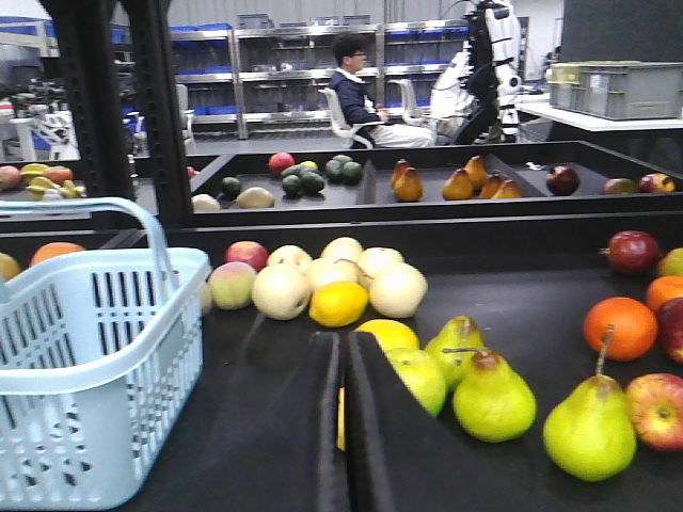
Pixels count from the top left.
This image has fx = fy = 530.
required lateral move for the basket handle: Left
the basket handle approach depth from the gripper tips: 34.8 cm
